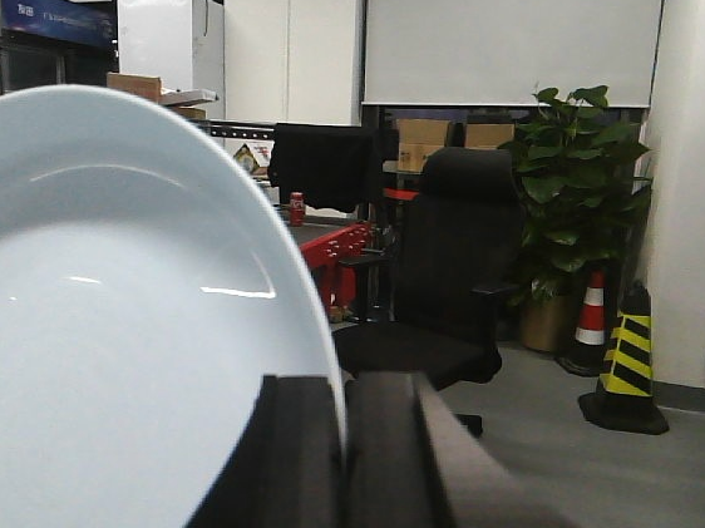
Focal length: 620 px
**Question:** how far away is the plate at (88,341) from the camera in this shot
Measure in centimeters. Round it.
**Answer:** 15cm

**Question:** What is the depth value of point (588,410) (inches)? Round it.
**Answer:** 99in

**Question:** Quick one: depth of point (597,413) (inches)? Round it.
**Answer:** 97in

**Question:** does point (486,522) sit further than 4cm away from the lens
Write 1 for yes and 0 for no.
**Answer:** 1

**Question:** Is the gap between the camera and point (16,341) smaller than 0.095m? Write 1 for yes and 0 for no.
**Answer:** 0

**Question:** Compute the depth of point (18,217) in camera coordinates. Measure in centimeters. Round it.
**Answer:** 16cm

